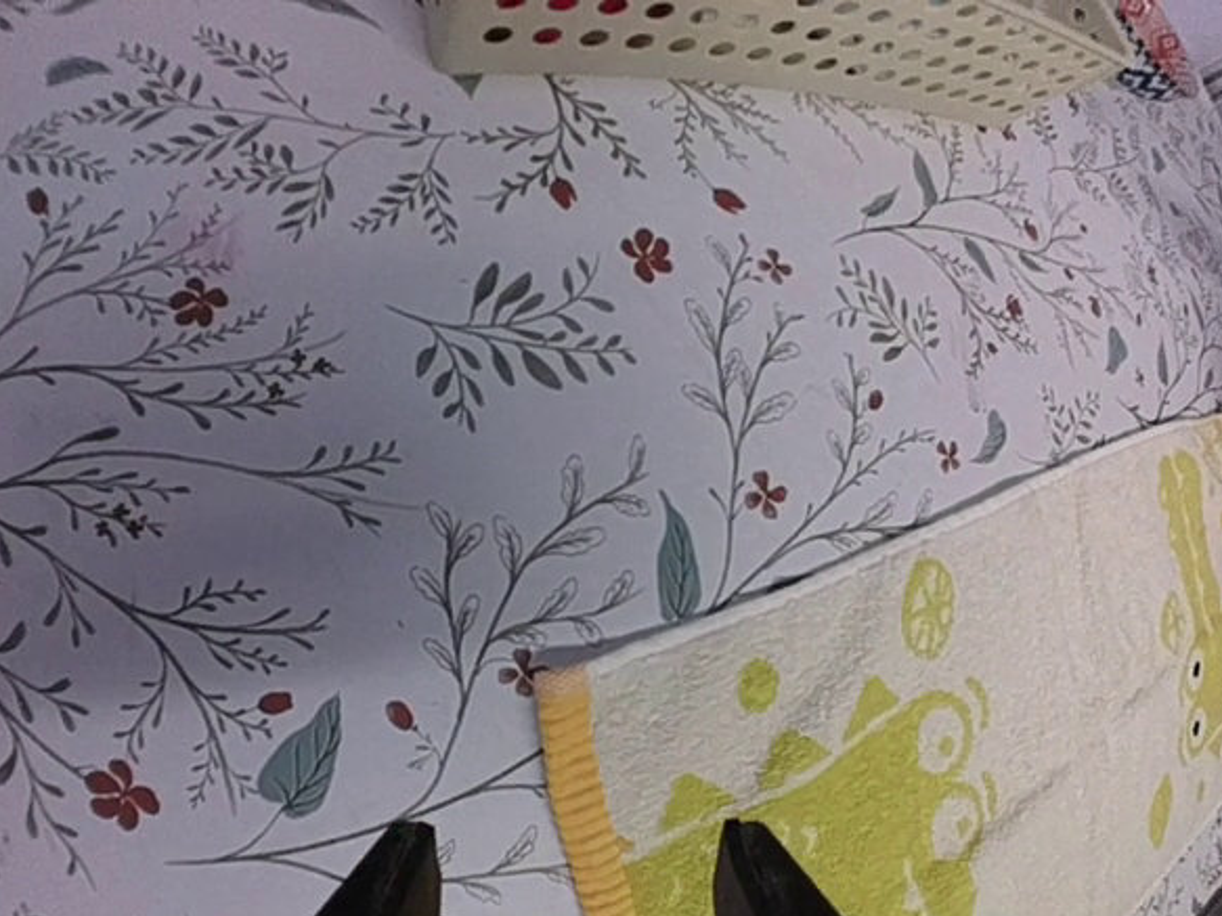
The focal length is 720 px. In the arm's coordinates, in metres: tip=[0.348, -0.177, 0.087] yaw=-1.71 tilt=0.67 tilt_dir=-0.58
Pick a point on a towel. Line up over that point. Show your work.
Towel: pixel (986, 724)
Where the gripper would land: (473, 745)
Offset right in the image ≈ 0.184 m
Offset up in the image ≈ -0.013 m, after correcting for the viewing angle (in raw pixels, the point is above the landing spot)
Image right, in the arm's axes = (cos(yaw), sin(yaw)) = (cos(-1.71), sin(-1.71)) = (-0.139, -0.990)
Image up, in the arm's axes = (-sin(yaw), cos(yaw)) = (0.990, -0.139)
Move = offset right × image right + offset up × image up = 0.184 × (-0.139, -0.990) + (-0.013) × (0.990, -0.139) = (-0.038, -0.180) m
New position = tip + move = (0.348, -0.177) + (-0.038, -0.180) = (0.310, -0.357) m
Length of the move = √((-0.038)² + (-0.180)²) = 0.184 m
Lined up before moving (within 0.02 m)? 0.184 ≥ 0.02, so no
